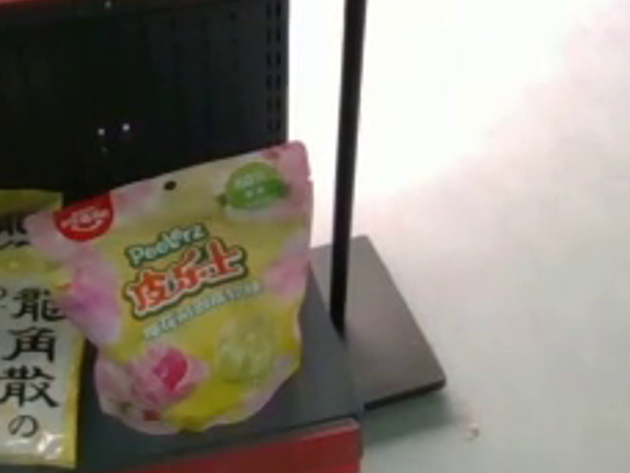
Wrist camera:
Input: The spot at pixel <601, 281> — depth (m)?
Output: In this image, the depth of the spot at pixel <601, 281> is roughly 1.546 meters.
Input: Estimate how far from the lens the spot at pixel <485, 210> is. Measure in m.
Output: The estimated depth of the spot at pixel <485, 210> from the camera is 1.629 meters.
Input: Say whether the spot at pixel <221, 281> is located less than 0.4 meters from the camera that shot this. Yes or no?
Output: no
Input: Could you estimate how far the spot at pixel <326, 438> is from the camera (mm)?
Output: From the lens, the spot at pixel <326, 438> is about 674 millimeters away.
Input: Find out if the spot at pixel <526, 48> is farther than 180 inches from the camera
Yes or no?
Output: no
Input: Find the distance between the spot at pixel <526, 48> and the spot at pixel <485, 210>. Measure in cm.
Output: distance from the spot at pixel <526, 48> to the spot at pixel <485, 210> is roughly 48.1 centimeters
